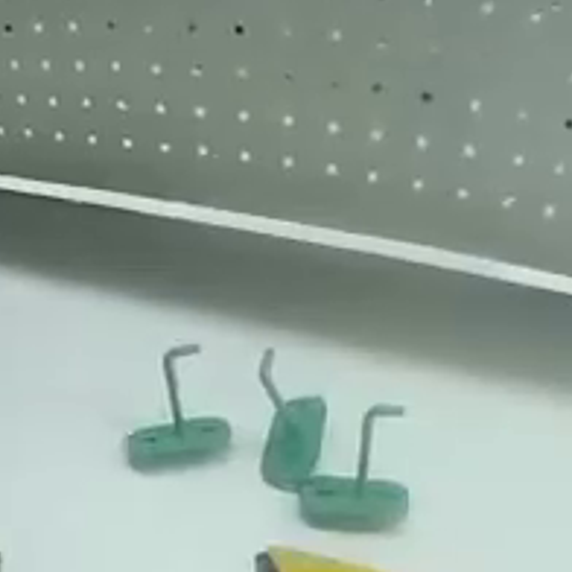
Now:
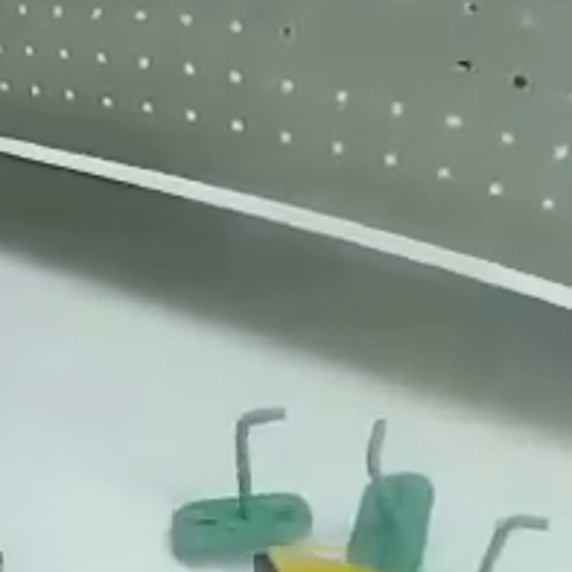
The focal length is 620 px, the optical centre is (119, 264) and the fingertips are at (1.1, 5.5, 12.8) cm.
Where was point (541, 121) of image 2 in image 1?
[445, 126]
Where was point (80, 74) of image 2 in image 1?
[36, 115]
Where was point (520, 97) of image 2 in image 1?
[426, 108]
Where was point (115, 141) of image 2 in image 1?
[71, 169]
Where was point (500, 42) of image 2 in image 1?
[405, 66]
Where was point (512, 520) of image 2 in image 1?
[375, 409]
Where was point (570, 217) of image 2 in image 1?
[479, 202]
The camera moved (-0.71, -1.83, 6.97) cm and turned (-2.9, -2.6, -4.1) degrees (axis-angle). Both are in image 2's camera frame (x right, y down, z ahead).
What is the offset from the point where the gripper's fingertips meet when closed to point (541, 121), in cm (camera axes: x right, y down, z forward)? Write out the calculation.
Match in image 1: (445, 126)
Lens distortion: too large to triangulate
Estimated depth ≈ 20.6 cm
Right of the camera ≈ 17.3 cm
Down from the camera ≈ -5.9 cm
Offset = (right, down, depth) − fingertips = (17.3, -5.9, 20.6) − (1.1, 5.5, 12.8) = (16.2, -11.4, 7.8) cm
Between the fingers? no
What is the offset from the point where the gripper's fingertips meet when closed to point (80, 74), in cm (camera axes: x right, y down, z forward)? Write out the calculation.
Match in image 1: (36, 115)
Lens distortion: small
Corrected for the turn = (36, 115) rotated by (2.9, 2.6, 4.1) degrees = (76, 78)
Parallax in x = 76 − 80 = -4 px, too small to triangulate
Estimated depth ≈ 33.2 cm
Right of the camera ≈ -2.2 cm
Down from the camera ≈ -10.6 cm
Offset = (right, down, depth) − fingertips = (-2.2, -10.6, 33.2) − (1.1, 5.5, 12.8) = (-3.3, -16.1, 20.4) cm
Between the fingers? no
